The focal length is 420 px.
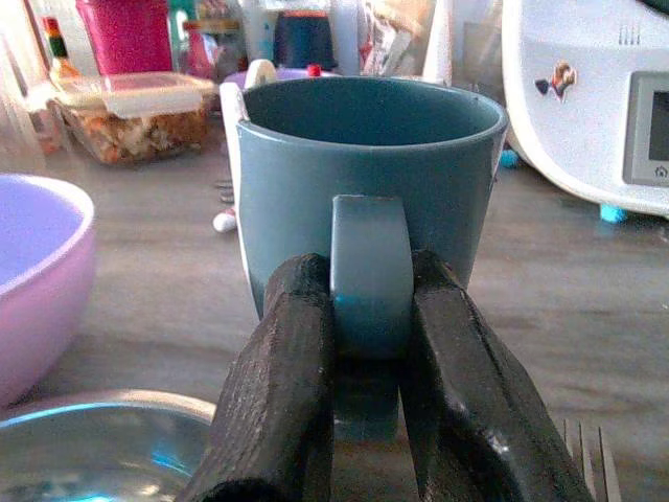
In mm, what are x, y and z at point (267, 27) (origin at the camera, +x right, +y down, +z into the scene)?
(-83, -275, 541)

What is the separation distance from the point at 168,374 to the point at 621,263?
249 mm

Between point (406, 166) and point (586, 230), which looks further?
point (586, 230)

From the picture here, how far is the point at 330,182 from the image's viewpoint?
88mm

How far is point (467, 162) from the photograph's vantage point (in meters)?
0.09

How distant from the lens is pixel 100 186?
355 millimetres

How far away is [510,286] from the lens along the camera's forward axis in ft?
0.73

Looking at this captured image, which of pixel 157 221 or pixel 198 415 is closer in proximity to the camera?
pixel 198 415

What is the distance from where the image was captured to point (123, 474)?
11.5 cm

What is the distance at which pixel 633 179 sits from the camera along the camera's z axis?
26.6 centimetres

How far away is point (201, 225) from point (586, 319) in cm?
23.3

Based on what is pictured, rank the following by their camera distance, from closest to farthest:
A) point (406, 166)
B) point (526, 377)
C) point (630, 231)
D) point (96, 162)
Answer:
point (526, 377) < point (406, 166) < point (630, 231) < point (96, 162)

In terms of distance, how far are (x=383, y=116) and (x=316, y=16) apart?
0.42 metres

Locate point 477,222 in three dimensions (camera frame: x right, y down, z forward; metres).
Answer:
(0.040, -0.005, 0.115)

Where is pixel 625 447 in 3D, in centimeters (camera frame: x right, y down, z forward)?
(9.5, 6.7, 13.5)

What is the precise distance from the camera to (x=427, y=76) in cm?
48.2

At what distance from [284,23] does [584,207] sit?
0.40 metres

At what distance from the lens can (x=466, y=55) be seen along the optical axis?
0.49 meters

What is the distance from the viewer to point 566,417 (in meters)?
0.15

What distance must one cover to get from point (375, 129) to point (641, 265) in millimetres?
188

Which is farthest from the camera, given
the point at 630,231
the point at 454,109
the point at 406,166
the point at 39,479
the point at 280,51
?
the point at 280,51

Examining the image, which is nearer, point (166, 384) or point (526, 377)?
point (526, 377)

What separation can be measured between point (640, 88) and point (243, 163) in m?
0.30
